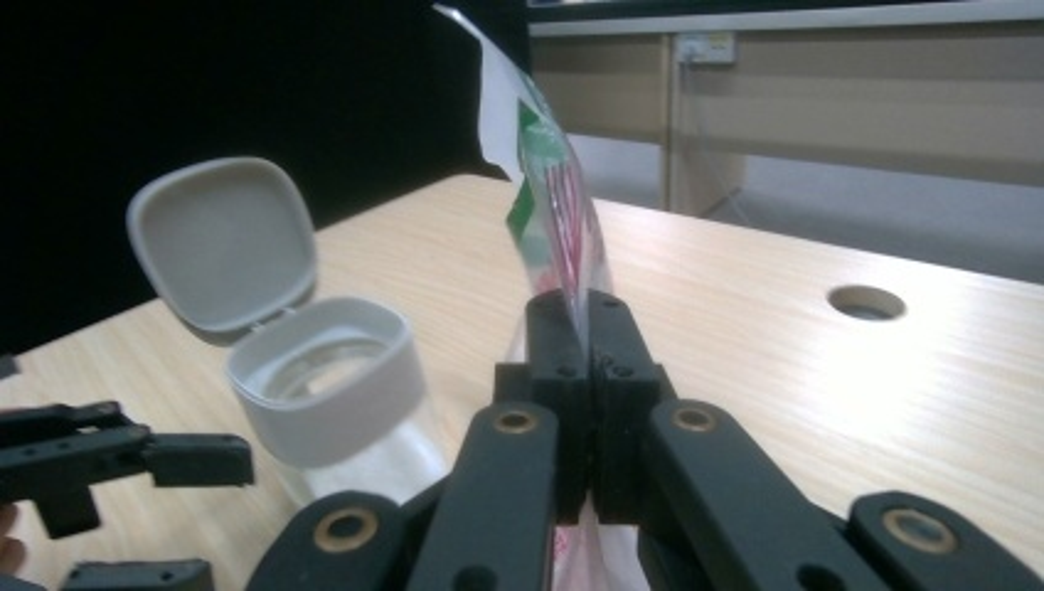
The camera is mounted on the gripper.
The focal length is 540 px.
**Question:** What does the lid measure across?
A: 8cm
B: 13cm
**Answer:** A: 8cm

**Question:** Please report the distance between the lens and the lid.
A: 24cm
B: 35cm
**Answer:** A: 24cm

